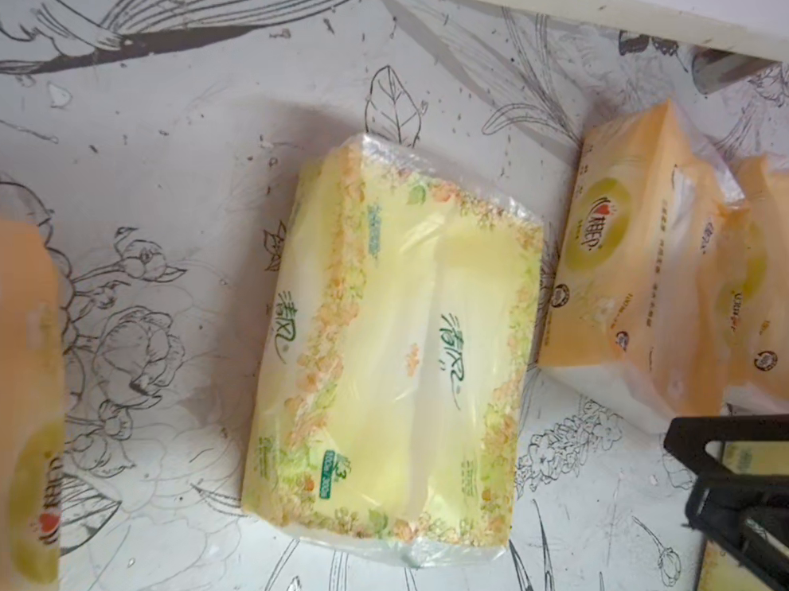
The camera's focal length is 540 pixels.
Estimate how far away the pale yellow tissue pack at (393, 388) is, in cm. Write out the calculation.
Physical size ≈ 12.8 cm
Opposite edges: (369, 555), (428, 161)
Size in pixels = √((428 - 369)² + (555 - 161)²) = 398 px
Depth = focal length × physical size / size in pixels = 540 × 12.8 / 398 = 17.4 cm
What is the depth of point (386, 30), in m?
0.23
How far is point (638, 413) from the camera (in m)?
0.27
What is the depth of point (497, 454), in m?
0.20
